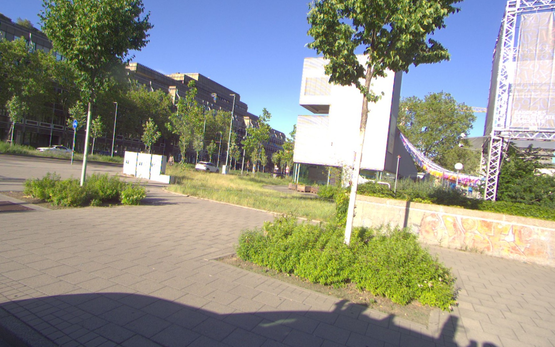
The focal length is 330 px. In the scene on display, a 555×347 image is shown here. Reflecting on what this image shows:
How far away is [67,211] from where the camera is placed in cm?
678

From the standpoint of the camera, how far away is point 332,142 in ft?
112

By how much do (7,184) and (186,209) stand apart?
5.99m

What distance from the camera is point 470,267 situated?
623cm

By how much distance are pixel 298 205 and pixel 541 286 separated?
849cm

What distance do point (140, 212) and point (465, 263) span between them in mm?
7012

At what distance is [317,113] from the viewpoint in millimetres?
39711

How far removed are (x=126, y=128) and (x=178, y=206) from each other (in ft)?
221

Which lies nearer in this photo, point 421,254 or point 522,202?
point 421,254

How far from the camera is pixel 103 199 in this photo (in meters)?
8.15

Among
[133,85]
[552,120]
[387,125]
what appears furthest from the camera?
[387,125]

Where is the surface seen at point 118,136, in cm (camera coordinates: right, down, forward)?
(-3834, -853, 7831)

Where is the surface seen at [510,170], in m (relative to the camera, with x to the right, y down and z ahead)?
(9.76, -0.12, 14.39)

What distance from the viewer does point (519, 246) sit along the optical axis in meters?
7.45

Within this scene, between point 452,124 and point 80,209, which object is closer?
point 80,209

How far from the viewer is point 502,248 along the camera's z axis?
24.9ft

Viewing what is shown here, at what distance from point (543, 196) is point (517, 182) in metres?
1.33

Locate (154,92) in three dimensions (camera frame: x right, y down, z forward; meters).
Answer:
(-28.75, -18.22, 76.43)

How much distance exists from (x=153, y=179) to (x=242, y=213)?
11201 mm

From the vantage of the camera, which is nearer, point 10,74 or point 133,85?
point 133,85

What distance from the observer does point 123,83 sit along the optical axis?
8.85 meters

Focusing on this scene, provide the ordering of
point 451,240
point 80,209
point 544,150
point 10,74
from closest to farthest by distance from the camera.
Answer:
point 80,209 → point 451,240 → point 544,150 → point 10,74

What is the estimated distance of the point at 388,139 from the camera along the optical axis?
32340mm
